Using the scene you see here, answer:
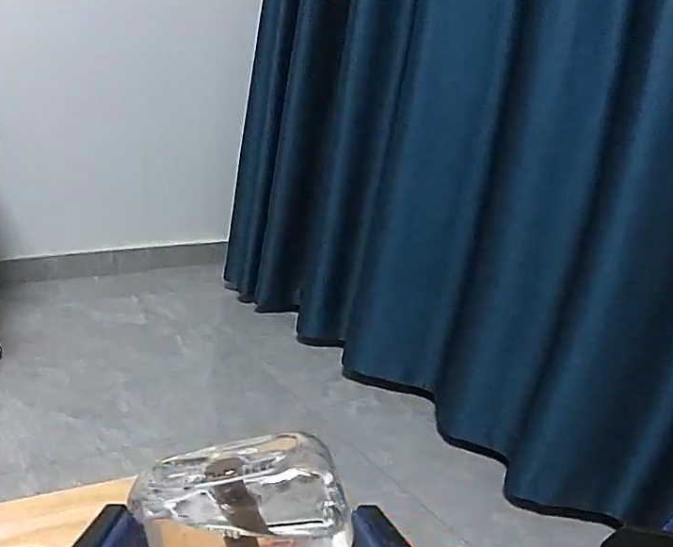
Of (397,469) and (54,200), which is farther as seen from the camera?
(54,200)

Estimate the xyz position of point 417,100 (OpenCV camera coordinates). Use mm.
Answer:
(162, -339, 1344)

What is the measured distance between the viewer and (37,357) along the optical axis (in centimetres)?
136.7

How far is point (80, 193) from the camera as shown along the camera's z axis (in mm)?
1678

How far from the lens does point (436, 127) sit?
4.399 ft

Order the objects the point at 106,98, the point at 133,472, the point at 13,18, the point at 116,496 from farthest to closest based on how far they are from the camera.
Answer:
the point at 106,98 > the point at 13,18 > the point at 133,472 > the point at 116,496

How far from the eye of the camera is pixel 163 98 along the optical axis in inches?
66.56

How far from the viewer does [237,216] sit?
5.956 feet

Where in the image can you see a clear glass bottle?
(242, 539)

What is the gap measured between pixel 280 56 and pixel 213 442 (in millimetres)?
921

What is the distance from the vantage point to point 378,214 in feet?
4.772

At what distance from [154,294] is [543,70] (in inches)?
43.66

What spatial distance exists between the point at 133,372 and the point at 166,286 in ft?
1.501

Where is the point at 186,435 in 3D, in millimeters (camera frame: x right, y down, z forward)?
(-267, 289, 1219)

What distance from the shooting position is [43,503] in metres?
0.436

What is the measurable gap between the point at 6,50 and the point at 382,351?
3.559 ft

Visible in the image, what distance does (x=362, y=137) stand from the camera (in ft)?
4.950

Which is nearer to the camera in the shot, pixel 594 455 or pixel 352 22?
pixel 594 455
